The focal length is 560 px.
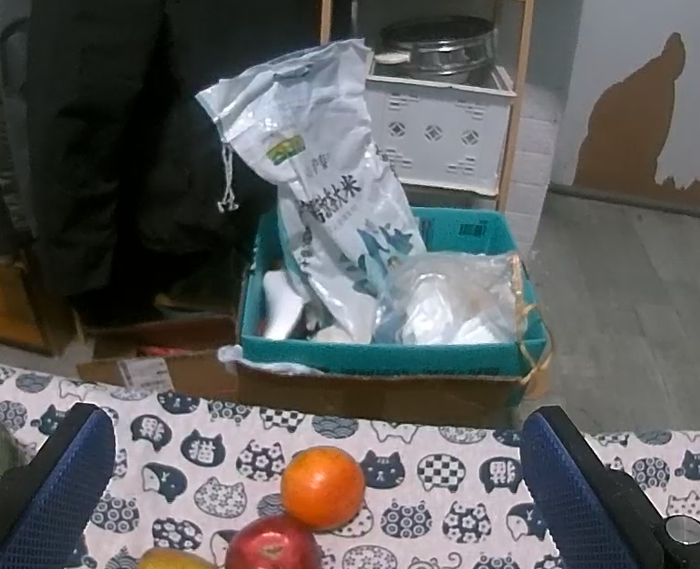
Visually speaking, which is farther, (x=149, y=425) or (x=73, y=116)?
(x=73, y=116)

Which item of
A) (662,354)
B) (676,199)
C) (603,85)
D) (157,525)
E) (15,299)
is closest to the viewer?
(157,525)

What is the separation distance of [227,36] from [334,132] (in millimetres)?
178

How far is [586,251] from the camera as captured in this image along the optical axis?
4.805 feet

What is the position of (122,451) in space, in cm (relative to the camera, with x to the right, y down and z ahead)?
(-19.1, 14.3, 43.3)

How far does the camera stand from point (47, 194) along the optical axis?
2.020 ft

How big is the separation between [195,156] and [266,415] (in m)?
0.360

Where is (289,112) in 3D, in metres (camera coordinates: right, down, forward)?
(-0.067, -0.193, 0.608)

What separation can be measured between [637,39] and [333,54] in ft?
3.985

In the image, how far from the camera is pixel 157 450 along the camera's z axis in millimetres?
448

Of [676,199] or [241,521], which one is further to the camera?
[676,199]

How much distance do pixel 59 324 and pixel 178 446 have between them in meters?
0.693

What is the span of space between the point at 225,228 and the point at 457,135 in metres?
0.356

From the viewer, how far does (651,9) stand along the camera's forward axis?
51.48 inches

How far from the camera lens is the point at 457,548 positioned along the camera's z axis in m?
0.412

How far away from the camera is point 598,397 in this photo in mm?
1051

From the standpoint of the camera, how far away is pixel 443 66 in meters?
0.846

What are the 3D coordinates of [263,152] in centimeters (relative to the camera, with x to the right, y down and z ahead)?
(-9.2, -14.3, 58.8)

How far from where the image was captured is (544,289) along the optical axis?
4.381 feet

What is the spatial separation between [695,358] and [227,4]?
3.982 feet

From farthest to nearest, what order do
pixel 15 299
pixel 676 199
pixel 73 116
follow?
1. pixel 676 199
2. pixel 15 299
3. pixel 73 116

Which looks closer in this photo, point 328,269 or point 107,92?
point 107,92

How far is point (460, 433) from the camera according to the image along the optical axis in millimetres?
479
